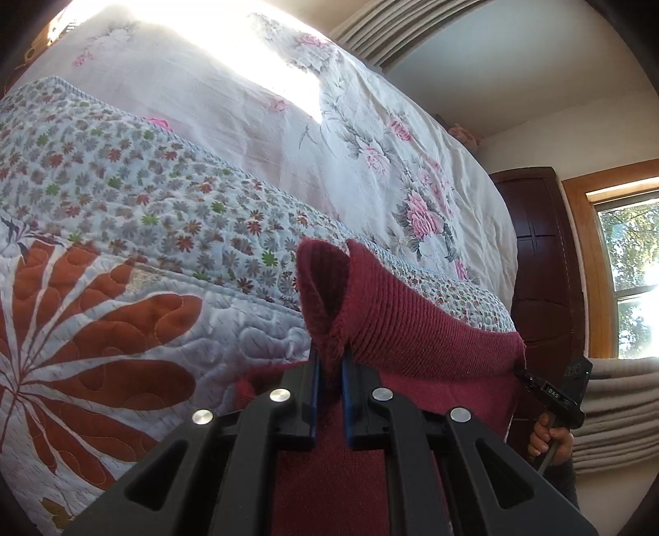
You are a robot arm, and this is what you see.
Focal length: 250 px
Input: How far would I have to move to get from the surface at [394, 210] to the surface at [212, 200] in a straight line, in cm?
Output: 48.3 centimetres
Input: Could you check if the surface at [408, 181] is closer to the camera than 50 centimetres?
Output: no
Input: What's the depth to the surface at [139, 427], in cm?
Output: 8.4 centimetres
